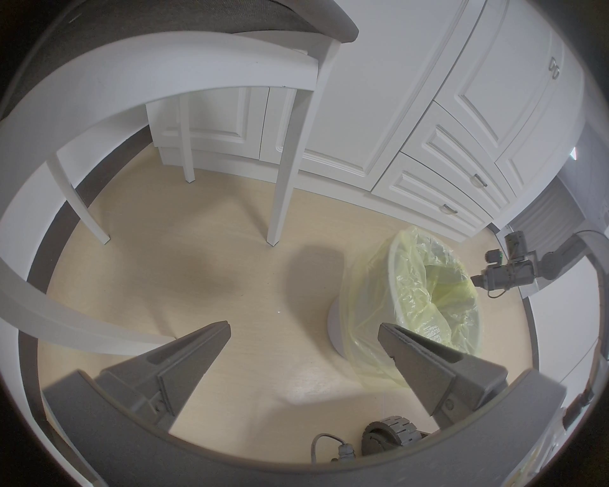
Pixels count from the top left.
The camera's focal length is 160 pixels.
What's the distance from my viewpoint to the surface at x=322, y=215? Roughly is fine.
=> 54 cm
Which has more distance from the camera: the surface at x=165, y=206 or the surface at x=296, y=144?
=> the surface at x=165, y=206
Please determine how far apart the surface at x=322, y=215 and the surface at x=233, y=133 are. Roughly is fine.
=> 38 cm
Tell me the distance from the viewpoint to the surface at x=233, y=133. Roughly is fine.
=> 40 cm
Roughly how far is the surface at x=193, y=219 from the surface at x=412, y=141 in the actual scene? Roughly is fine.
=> 67 cm
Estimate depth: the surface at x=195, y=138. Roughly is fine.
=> 40 cm
